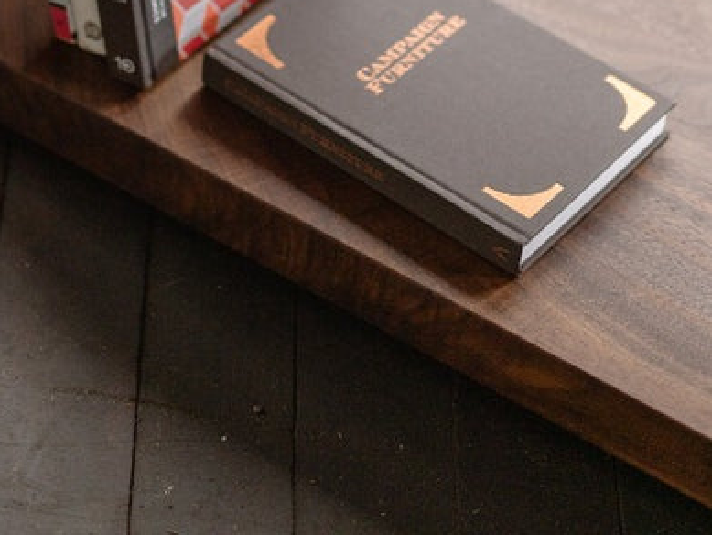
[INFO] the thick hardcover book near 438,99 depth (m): 1.61
